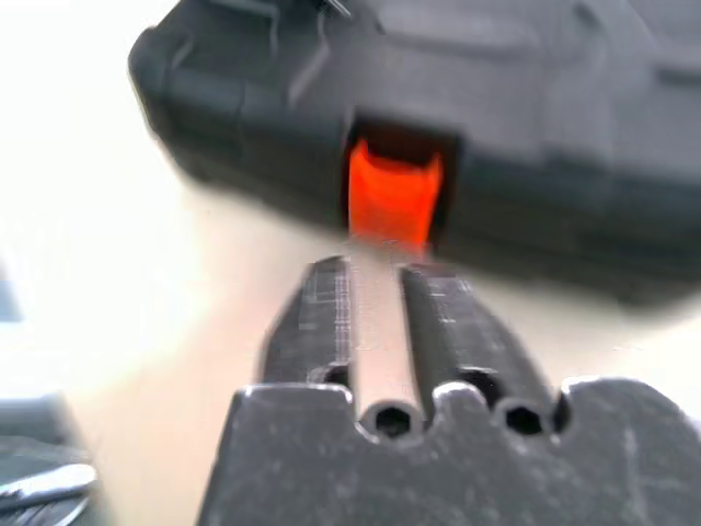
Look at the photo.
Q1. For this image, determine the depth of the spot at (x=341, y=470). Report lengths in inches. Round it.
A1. Approx. 2 in.

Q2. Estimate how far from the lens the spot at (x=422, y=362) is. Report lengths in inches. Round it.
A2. Approx. 3 in.

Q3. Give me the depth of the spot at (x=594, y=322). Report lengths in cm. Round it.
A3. Approx. 16 cm.

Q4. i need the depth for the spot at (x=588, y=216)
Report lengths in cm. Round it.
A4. Approx. 12 cm.

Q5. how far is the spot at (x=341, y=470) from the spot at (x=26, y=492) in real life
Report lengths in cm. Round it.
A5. Approx. 13 cm.

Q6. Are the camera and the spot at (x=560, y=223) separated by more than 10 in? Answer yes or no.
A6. No.

